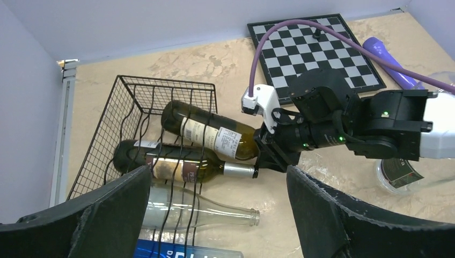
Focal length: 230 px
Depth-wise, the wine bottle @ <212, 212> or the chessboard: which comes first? the wine bottle
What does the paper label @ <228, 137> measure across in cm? approx. 4.4 centimeters
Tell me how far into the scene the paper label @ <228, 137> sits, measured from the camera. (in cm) approx. 44.7 centimeters
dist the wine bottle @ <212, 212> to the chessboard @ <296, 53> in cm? approx. 50.1 centimeters
